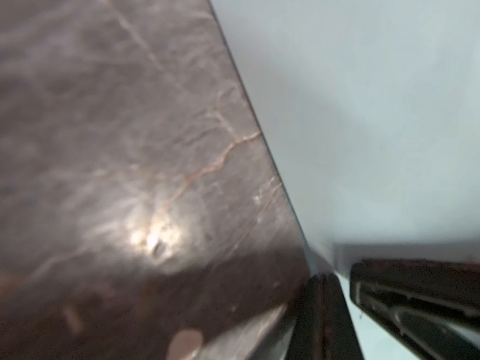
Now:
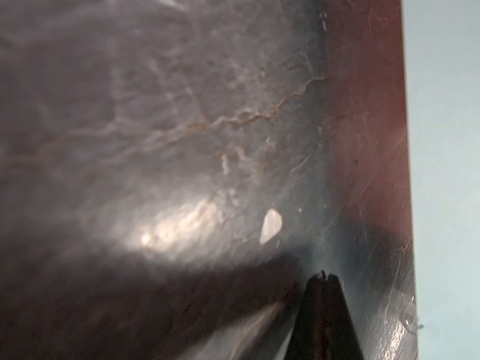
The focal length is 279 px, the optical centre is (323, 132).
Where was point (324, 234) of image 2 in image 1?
[279, 314]
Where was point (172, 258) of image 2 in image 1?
out of view
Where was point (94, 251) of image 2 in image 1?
out of view
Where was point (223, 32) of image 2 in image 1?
[30, 134]
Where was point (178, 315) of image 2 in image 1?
out of view
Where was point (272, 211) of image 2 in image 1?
[182, 332]
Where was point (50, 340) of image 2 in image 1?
out of view
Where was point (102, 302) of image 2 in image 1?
out of view
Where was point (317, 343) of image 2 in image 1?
on the gripper
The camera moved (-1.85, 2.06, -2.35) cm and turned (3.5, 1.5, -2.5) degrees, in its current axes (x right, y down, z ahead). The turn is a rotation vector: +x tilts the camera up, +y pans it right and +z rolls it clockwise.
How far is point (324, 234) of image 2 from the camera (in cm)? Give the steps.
In image 1: (279, 314)
Lens distortion: small, but non-square pixels can throw off triangulation
Depth by eye ~ 10.4 cm
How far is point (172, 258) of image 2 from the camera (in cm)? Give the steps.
In image 1: out of view, so can't triangulate
Depth by eye ~ 5.5 cm
